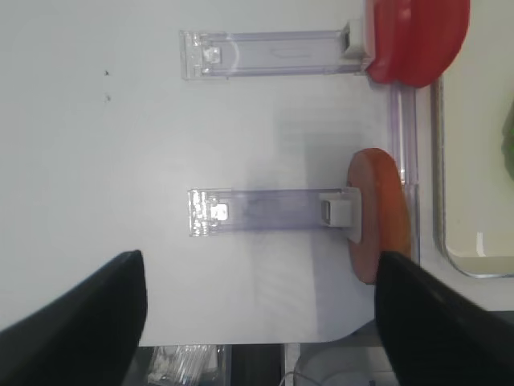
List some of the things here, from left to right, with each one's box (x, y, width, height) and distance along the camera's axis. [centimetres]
- clear plastic container: [148, 345, 68, 41]; 33.3 cm
- clear plastic rail: [180, 20, 185, 60]; 32.2 cm
- clear plastic rail: [189, 187, 172, 54]; 32.3 cm
- orange wooden disc: [348, 148, 63, 136]; 22.8 cm
- red plastic object: [368, 0, 103, 87]; 24.8 cm
- cream plastic tray: [434, 0, 80, 277]; 32.5 cm

